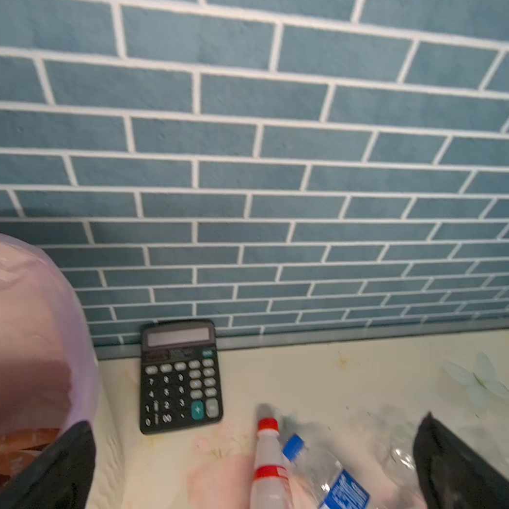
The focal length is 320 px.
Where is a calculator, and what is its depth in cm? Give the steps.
Pixel: (182, 390)
Edges: (140, 381), (218, 371)
Size in the image = sqrt((218 - 140)^2 + (381 - 371)^2) = 79 px
Real size ≈ 11.8 cm
Depth = focal length * real size / size in the image = 320 * 11.8 / 79 = 47.8 cm
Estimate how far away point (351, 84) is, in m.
0.31
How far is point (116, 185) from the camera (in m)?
0.35
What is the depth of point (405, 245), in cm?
49.1
